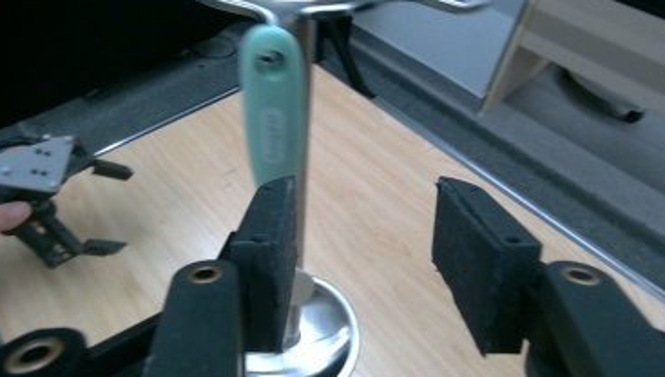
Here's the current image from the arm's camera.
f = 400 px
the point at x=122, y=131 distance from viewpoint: 147.8 centimetres
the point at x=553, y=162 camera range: 149.0 centimetres
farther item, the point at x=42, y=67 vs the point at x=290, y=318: the point at x=42, y=67
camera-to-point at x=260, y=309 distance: 7.5 centimetres
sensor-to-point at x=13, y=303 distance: 43.7 centimetres
